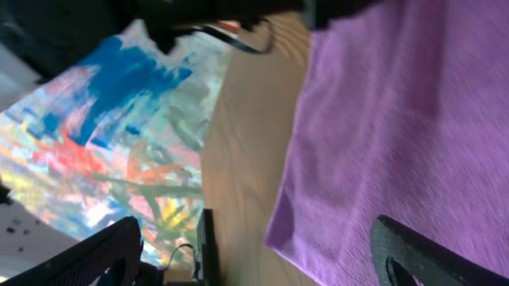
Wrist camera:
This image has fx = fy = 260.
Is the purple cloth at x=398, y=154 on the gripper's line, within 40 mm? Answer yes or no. no
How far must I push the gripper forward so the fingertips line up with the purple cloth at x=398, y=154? 0.08 m
